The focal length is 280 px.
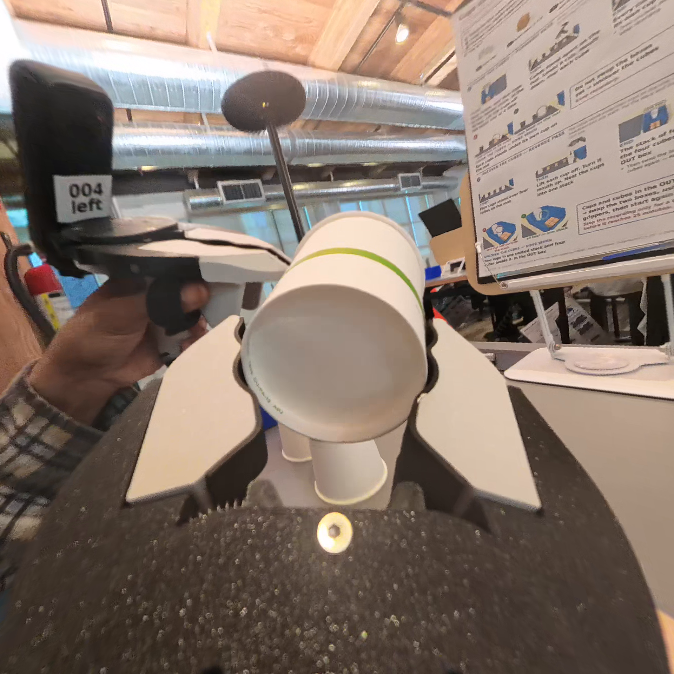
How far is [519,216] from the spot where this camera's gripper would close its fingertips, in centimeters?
44.9

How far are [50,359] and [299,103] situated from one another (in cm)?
165.1

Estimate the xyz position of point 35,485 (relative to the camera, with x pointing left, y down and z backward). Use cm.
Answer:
(21.0, 10.3, -19.7)

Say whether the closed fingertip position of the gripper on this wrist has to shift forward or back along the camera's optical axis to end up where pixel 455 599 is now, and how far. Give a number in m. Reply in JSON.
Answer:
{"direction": "back", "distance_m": 0.102}

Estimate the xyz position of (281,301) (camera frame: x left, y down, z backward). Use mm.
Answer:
(17, -11, -87)

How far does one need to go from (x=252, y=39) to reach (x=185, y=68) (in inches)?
34.14

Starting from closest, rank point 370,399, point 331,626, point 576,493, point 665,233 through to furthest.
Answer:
point 331,626 → point 576,493 → point 370,399 → point 665,233

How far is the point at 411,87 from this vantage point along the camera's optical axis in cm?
336.2

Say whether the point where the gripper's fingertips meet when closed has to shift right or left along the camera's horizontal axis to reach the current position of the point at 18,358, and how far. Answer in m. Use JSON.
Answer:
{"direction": "left", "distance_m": 0.626}

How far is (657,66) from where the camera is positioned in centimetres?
31.2

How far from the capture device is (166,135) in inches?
109.68

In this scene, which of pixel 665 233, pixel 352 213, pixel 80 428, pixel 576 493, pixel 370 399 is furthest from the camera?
pixel 665 233

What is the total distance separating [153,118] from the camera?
9.998 feet

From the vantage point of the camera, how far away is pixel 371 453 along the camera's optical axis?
315 millimetres

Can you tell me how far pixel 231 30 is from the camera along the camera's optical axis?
2.474 m

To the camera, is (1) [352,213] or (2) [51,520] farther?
(1) [352,213]

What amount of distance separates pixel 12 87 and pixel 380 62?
4.452 m

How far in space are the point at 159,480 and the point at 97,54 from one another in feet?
10.444

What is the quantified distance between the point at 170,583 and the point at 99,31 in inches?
147.62

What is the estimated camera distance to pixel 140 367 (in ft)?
0.706

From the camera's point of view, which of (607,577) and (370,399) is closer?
(607,577)

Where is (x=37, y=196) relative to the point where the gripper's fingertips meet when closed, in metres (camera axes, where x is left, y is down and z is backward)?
(0.185, -0.077, -0.031)

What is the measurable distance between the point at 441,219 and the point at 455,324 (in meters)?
1.267

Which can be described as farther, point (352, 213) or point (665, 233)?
point (665, 233)

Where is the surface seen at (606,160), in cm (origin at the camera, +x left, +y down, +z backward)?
(-33.7, -22.1, -35.4)

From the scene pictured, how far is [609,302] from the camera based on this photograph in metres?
2.130

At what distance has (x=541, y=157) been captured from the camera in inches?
16.10
